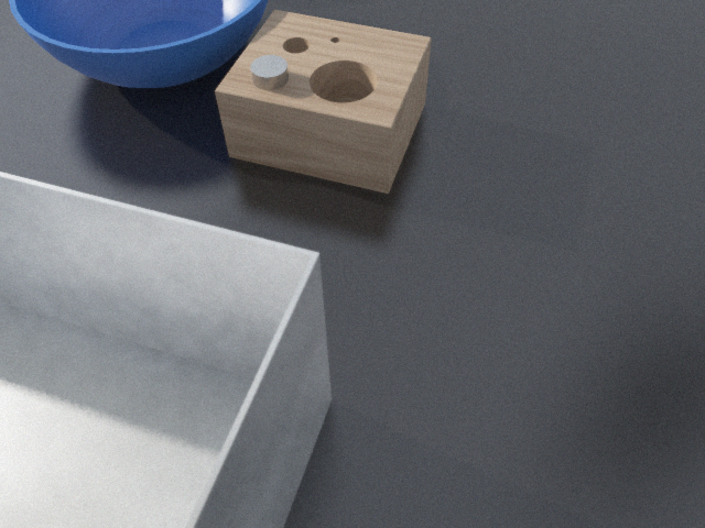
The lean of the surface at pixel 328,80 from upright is 0 deg.
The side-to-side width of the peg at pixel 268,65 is 0.018 m.
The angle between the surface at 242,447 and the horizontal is 90 deg.
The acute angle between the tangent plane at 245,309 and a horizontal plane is 90 deg.
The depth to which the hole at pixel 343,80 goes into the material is 0.023 m.
